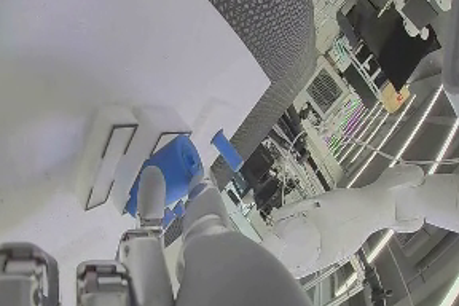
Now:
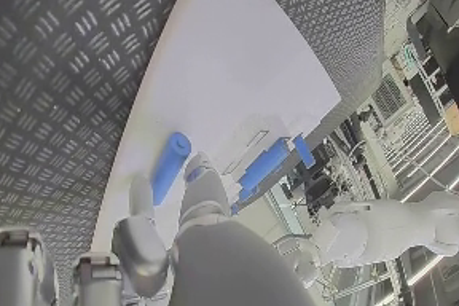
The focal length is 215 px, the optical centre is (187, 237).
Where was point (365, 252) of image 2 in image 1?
[321, 255]
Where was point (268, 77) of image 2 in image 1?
[102, 27]
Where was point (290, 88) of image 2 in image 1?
[170, 51]
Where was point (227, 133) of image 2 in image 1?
[65, 142]
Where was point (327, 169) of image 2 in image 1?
[273, 171]
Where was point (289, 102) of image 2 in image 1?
[179, 78]
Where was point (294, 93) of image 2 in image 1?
[181, 61]
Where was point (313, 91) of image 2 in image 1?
[220, 62]
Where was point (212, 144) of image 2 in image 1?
[46, 165]
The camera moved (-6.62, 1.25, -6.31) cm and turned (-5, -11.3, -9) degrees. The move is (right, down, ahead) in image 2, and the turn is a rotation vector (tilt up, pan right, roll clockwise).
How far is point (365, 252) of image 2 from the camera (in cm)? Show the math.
Same point in image 1: (321, 255)
Lens distortion: too large to triangulate
Depth ≈ 35.0 cm
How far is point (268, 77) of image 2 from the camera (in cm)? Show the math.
Same point in image 1: (102, 27)
Lens distortion: too large to triangulate
Depth ≈ 12.8 cm
